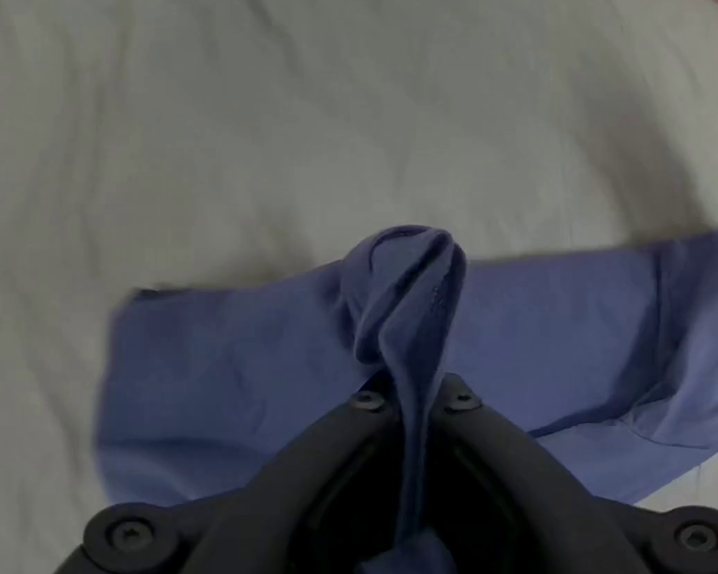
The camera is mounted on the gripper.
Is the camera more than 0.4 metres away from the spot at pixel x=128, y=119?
No
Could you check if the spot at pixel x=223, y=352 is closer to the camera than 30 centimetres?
Yes
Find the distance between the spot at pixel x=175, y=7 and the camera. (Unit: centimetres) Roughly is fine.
26 centimetres
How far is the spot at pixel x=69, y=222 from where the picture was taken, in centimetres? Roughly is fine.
21 centimetres
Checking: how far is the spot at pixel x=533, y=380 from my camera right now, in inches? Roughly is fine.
8 inches
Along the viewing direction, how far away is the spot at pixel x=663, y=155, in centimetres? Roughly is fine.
25 centimetres
